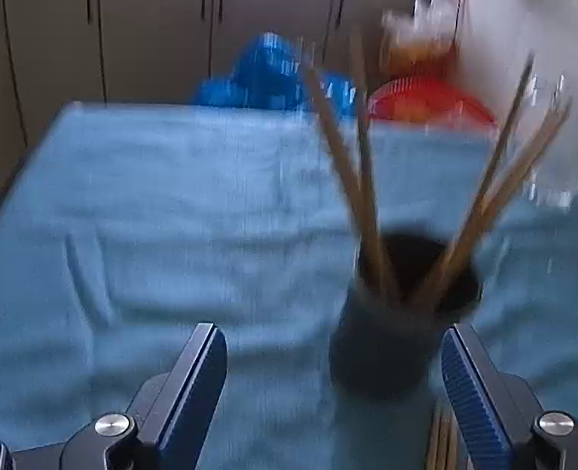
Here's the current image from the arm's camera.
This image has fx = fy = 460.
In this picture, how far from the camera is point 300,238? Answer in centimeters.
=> About 43cm
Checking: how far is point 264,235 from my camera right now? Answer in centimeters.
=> About 42cm
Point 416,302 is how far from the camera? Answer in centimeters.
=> About 29cm
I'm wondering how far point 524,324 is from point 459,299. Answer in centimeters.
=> About 14cm
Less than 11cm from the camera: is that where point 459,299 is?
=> No
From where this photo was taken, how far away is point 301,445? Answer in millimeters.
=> About 282mm
